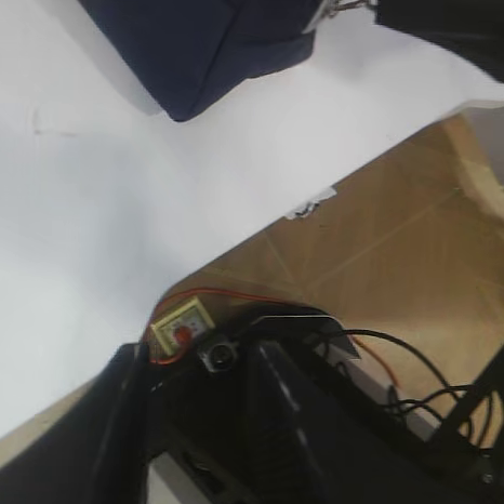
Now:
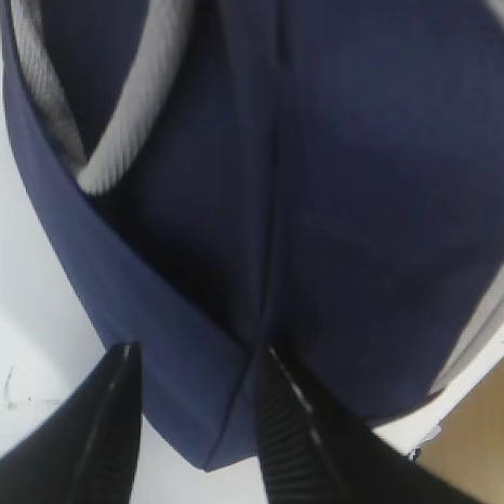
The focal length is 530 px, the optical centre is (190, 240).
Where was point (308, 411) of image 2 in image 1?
on the gripper
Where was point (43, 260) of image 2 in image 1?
[61, 40]
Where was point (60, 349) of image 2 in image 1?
[72, 106]
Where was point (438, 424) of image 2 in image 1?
[333, 188]
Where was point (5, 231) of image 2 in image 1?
[33, 15]
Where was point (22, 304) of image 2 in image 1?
[45, 70]
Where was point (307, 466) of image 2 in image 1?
on the gripper
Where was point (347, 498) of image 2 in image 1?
on the gripper
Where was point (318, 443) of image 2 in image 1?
on the gripper
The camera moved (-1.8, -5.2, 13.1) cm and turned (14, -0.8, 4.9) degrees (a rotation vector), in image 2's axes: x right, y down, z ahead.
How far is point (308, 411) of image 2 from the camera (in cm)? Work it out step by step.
Same point in image 1: it moves with the camera, so can't triangulate
Estimated depth ~ 8.8 cm
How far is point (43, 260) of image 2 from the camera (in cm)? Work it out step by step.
Same point in image 1: (61, 40)
Lens distortion: small
Corrected for the turn = (61, 40) rotated by (-14, 0.8, -4.9) degrees = (66, 189)
Disparity in y = 189 - 260 = -71 px
Pixels from centre = 189 - 240 = -51 px
Depth = (focal length * move down - pixels from centre * move ahead) / disparity = (530 * (-5.2) - (-51) * 13.1) / (-71) = (-2756 - (-668.1)) / (-71) = -2087.9 / (-71) = 29.4 cm
